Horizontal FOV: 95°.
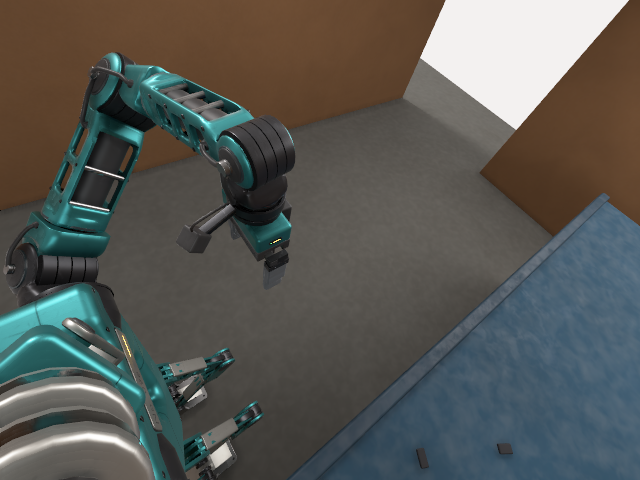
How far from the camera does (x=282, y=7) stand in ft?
5.475

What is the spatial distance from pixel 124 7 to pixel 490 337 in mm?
1921

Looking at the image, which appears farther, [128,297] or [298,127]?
[298,127]

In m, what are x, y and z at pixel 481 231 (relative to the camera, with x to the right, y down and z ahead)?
(1.212, -0.064, 2.222)

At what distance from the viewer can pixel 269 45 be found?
1.793m

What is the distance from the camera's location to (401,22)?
7.471 feet

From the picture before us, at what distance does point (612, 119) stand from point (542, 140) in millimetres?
376

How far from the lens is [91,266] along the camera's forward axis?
19.06 inches

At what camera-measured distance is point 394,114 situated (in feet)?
9.398

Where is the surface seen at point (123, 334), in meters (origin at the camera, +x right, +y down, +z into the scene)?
(-0.302, 0.145, 0.455)

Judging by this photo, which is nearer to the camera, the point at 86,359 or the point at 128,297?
the point at 86,359

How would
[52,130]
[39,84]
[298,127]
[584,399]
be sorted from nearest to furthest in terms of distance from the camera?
[584,399]
[39,84]
[52,130]
[298,127]

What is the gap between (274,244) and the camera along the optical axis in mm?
373

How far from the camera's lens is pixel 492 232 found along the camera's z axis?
2.238 metres

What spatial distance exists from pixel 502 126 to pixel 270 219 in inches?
142.50

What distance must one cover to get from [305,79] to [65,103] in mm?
1426

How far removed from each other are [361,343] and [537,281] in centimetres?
86.8

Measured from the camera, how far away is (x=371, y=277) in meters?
1.822

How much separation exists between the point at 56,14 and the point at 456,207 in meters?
2.484

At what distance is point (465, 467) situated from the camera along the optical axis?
700 mm

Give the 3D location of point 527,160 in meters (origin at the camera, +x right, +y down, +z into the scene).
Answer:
(1.589, -0.609, 2.267)

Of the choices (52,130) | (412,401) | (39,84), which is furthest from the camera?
(52,130)

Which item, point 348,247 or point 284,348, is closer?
point 284,348
